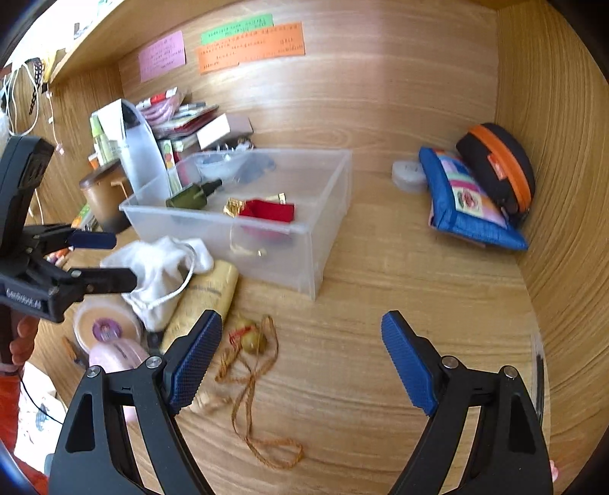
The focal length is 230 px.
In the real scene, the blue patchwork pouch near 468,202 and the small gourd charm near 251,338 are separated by twenty-five centimetres, point to point.
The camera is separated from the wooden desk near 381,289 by twenty centimetres.
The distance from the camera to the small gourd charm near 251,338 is sixteen centimetres.
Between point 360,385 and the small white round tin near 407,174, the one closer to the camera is point 360,385.
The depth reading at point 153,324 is fifteen centimetres.
